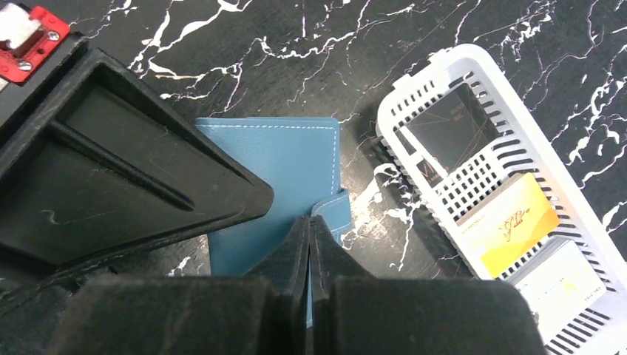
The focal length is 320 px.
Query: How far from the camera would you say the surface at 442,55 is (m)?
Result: 0.238 m.
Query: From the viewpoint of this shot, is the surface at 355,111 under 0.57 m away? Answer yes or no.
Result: Yes.
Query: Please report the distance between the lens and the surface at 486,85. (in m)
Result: 0.253 m.
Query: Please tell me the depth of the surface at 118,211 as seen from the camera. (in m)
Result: 0.101 m.
